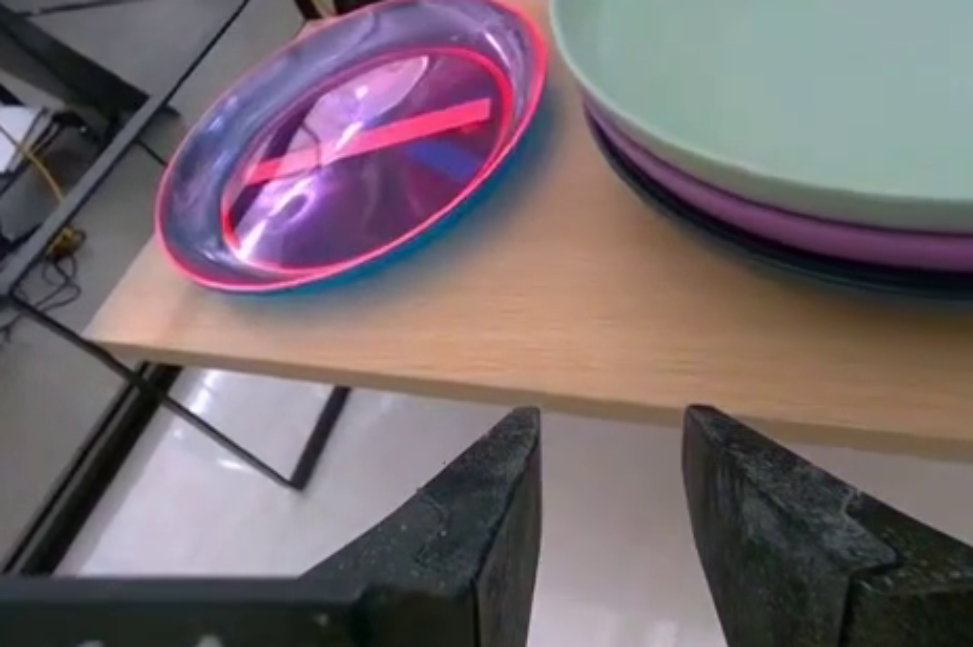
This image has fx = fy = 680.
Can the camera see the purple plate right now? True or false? True.
